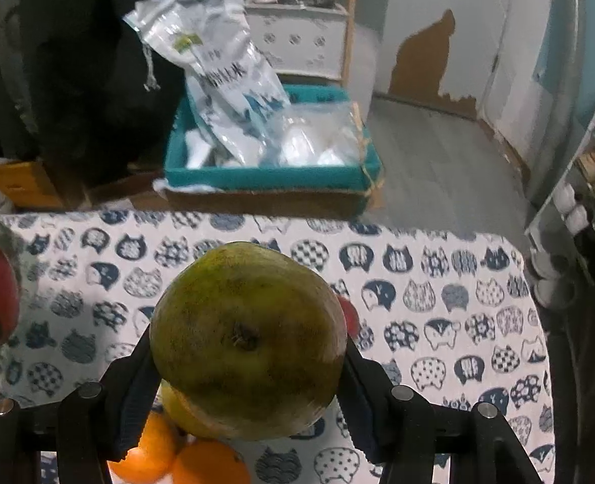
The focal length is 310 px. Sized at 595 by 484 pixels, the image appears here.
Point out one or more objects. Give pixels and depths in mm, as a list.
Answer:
- large green pear (249, 340): 74 mm

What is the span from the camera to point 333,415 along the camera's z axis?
0.26 meters

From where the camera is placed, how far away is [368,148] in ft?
1.62

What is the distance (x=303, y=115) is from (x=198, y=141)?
0.663 ft

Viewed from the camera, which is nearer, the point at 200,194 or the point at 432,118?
the point at 200,194

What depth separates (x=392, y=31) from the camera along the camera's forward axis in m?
1.20

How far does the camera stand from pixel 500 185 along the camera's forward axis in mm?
1162

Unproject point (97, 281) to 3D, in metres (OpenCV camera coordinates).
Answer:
(-0.217, 0.043, 0.289)

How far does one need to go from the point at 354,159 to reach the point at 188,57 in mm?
307

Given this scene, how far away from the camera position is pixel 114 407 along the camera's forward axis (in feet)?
0.20

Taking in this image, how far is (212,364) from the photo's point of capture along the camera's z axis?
0.240ft

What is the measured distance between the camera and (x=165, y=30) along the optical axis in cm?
36.3

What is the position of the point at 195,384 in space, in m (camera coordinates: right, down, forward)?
(-0.026, 0.038, 0.074)

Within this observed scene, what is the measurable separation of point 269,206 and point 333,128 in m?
0.17

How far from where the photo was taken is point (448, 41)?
47.08 inches

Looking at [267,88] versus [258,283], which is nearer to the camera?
[258,283]

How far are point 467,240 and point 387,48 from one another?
1.33m

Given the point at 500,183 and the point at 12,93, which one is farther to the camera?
the point at 500,183
